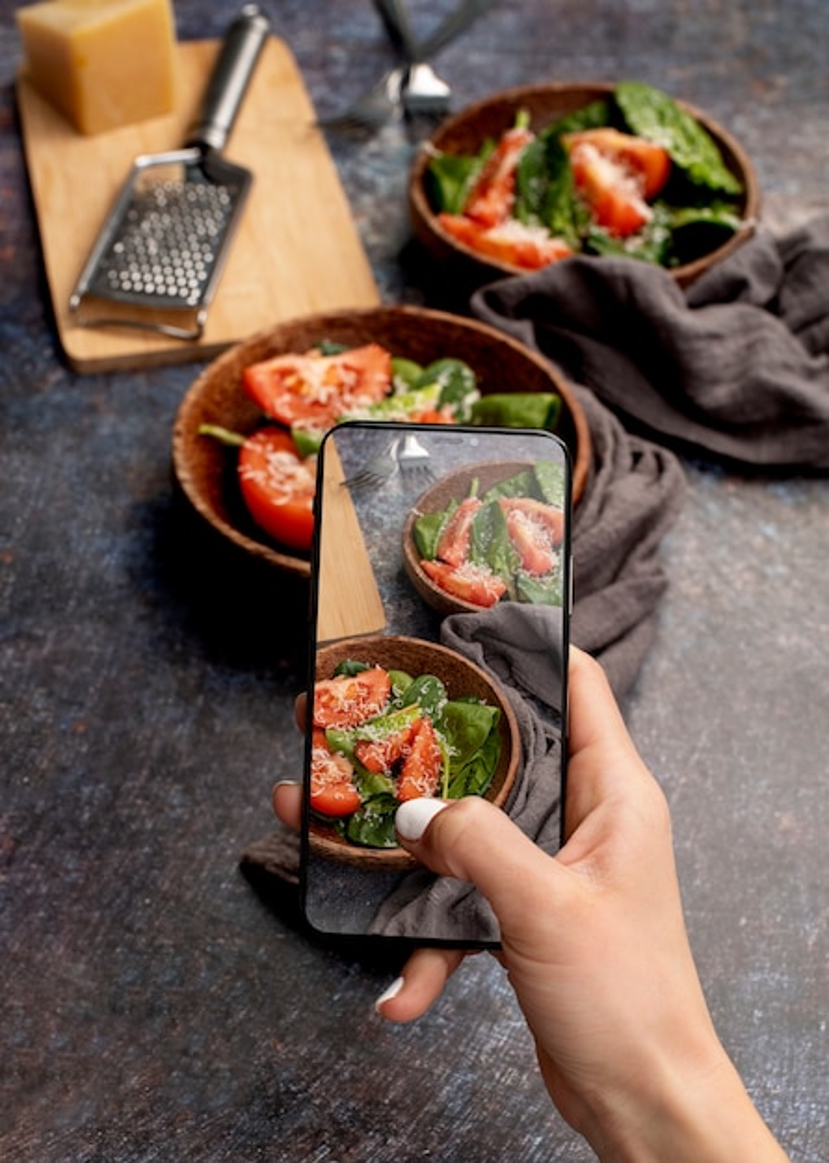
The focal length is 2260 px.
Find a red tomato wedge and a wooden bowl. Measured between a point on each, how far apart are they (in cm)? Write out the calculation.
Red tomato wedge: at (318, 385), depth ≈ 91.4 cm
Wooden bowl: at (348, 329), depth ≈ 95.2 cm
Gap in the image plane ≈ 2.9 cm
Depth gap = 95.2 - 91.4 = 3.8 cm
Total distance = √(gap in the image plane² + depth gap²) = √(2.9² + 3.8²) = 4.8 cm
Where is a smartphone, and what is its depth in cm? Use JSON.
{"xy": [430, 664], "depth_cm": 75.0}
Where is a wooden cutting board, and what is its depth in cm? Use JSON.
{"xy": [270, 231], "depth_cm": 105.8}
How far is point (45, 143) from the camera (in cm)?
109.8
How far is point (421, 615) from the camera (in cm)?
75.5
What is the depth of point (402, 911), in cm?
73.5
